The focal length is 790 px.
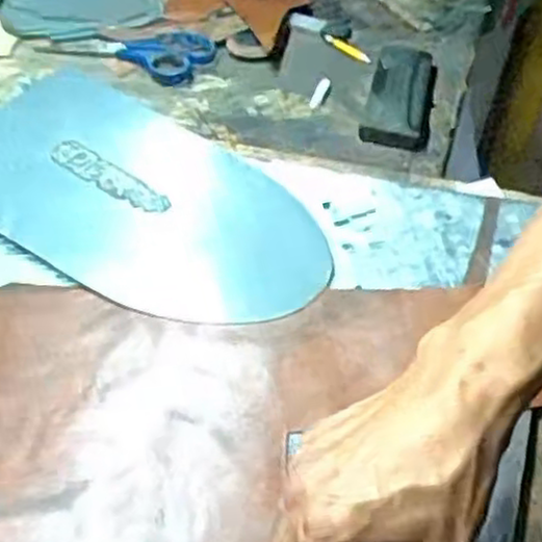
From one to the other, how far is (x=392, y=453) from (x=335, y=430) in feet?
0.119

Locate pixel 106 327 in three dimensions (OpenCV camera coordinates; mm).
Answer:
(-103, 35, 496)

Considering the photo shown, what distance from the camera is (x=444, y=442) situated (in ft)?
1.029

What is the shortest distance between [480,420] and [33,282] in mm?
329

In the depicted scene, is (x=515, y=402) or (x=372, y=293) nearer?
(x=515, y=402)

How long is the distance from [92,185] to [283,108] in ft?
0.715

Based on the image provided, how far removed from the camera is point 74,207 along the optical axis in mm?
563

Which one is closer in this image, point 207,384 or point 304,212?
point 207,384

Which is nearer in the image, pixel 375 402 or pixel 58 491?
pixel 375 402

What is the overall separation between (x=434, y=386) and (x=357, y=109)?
0.423 m

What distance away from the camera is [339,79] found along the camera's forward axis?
0.741 meters

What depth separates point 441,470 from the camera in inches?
12.17

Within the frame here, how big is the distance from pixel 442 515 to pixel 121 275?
0.288 m

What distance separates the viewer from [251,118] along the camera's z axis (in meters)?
0.708

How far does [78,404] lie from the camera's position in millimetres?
461

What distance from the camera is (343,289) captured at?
518mm

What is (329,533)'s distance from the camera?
0.307 metres

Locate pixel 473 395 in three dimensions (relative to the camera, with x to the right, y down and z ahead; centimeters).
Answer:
(8.3, 5.1, 31.9)

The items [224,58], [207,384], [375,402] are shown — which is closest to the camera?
[375,402]

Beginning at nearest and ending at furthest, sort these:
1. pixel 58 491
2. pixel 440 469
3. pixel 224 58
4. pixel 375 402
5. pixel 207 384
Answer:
pixel 440 469, pixel 375 402, pixel 58 491, pixel 207 384, pixel 224 58

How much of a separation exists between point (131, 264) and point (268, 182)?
0.406ft

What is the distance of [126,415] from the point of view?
0.453 meters

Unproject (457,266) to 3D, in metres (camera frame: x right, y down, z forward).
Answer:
(0.125, -0.003, 0.525)
